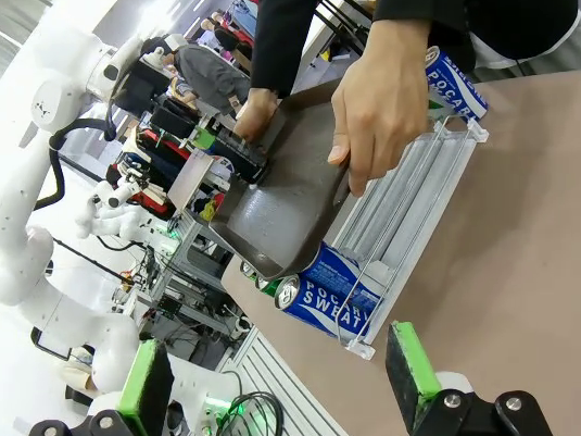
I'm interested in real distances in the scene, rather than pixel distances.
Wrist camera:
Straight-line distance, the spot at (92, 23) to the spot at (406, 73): 412 centimeters.
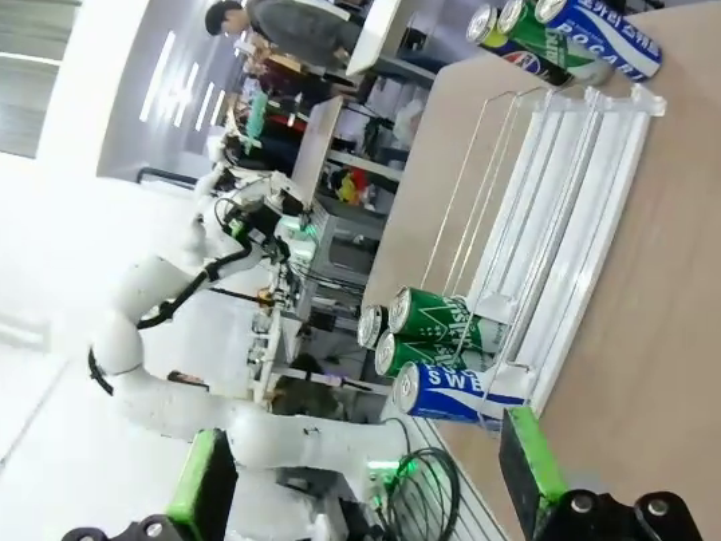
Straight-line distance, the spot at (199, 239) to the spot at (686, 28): 229 centimeters.
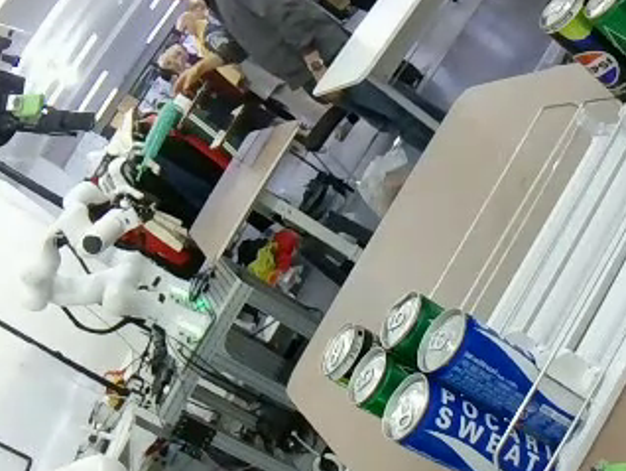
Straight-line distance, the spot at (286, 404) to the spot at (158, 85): 326 centimeters.
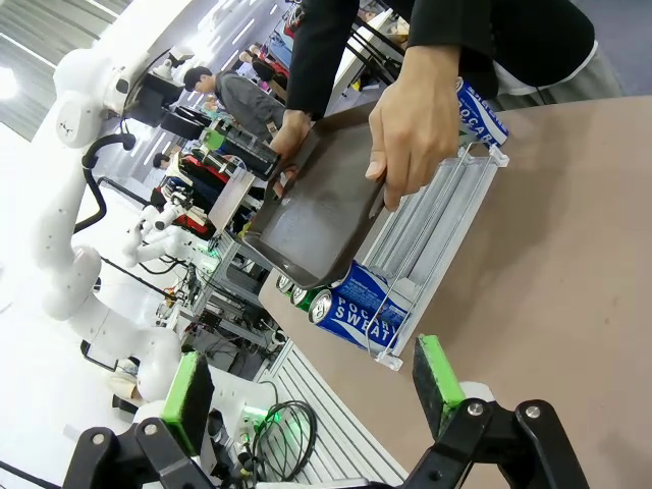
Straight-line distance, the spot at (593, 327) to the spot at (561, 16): 57 centimeters.
